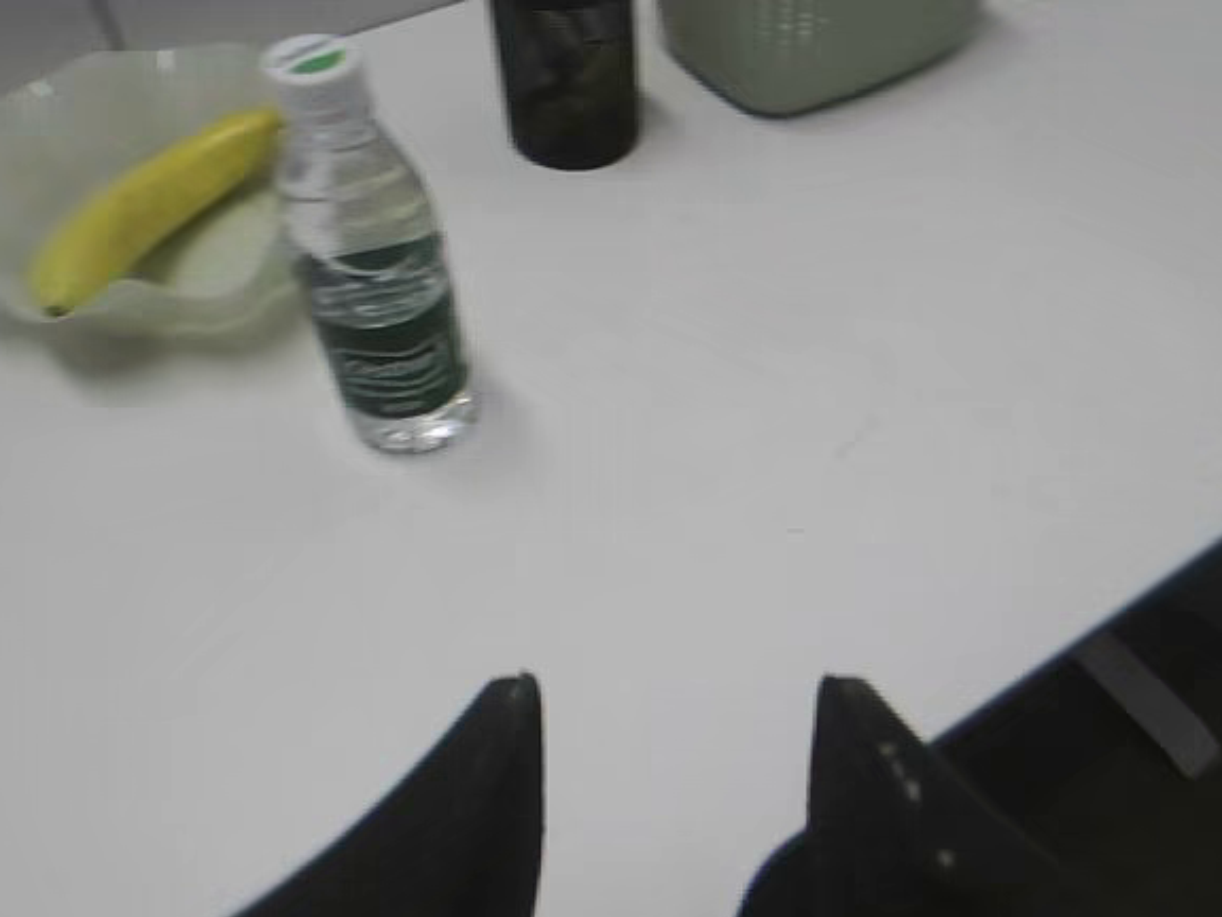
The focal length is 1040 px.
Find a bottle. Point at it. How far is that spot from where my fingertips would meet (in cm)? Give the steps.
Where the fingertips would meet: pixel (675, 780), depth ~ 12.0 cm
Bottle: pixel (361, 228), depth ~ 36.5 cm
Ahead = object depth - fingertip depth = 36.5 - 12.0 = 24.5 cm
Right of the fingertips ~ -10.4 cm
Down from the fingertips ~ -12.0 cm
Distance = sqrt(ahead**2 + right**2 + down**2) = sqrt(24.5**2 + (-10.4)**2 + (-12.0)**2) = 29.2 cm
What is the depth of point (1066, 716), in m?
0.495
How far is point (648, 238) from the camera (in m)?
0.548
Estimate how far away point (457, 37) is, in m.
0.680
